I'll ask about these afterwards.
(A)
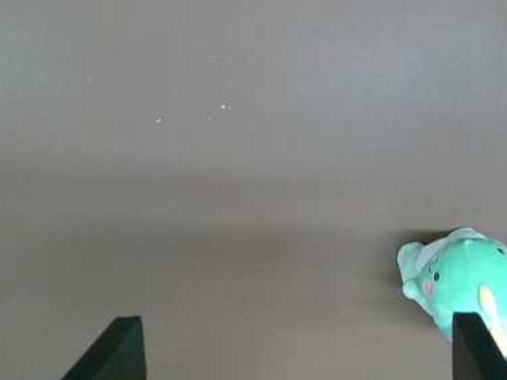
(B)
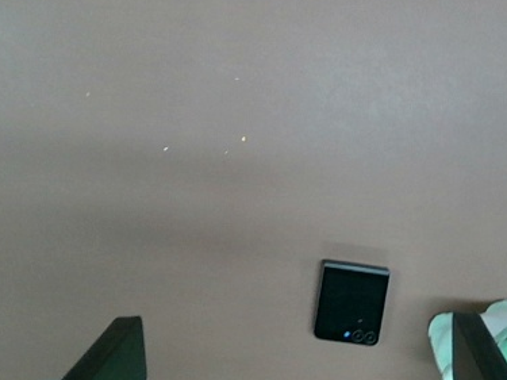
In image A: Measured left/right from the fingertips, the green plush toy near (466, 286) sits 13.8 centimeters right.
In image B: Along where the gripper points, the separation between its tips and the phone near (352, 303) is 37.5 centimeters.
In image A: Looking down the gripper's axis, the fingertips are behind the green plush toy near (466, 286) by 31.0 centimeters.
